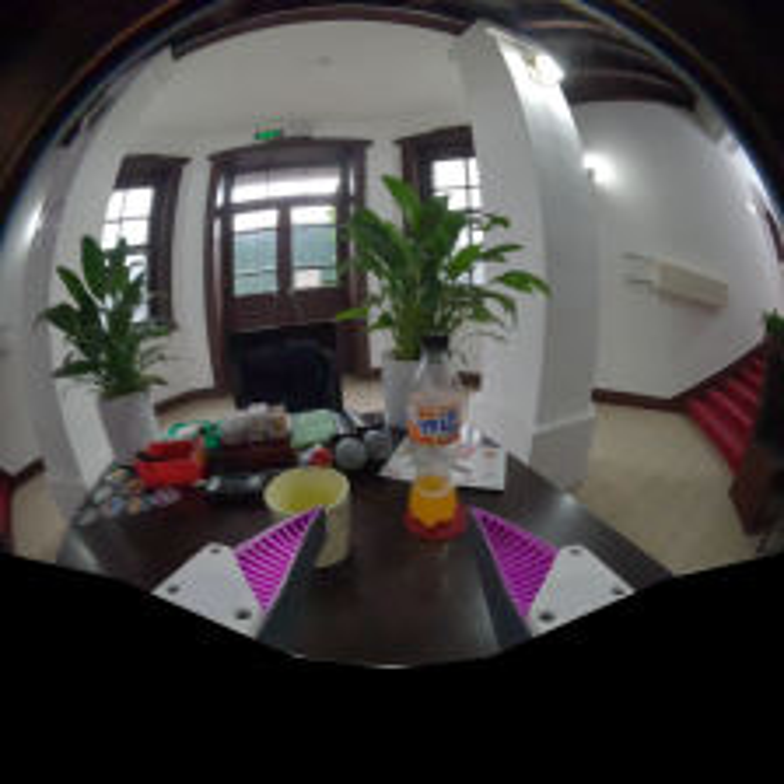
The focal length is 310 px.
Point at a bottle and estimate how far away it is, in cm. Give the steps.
Location: (435, 393)
Endpoints: (411, 430), (460, 430)
Span in the image = 460 - 411 = 49 px
Physical span: about 5.1 cm
Depth = focal length * physical span / span in the image = 310 * 5.1 / 49 = 32.3 cm
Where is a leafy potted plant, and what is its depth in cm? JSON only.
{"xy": [421, 274], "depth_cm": 63.7}
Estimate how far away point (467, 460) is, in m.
0.538
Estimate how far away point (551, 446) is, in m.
1.252
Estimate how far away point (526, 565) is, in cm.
9.0
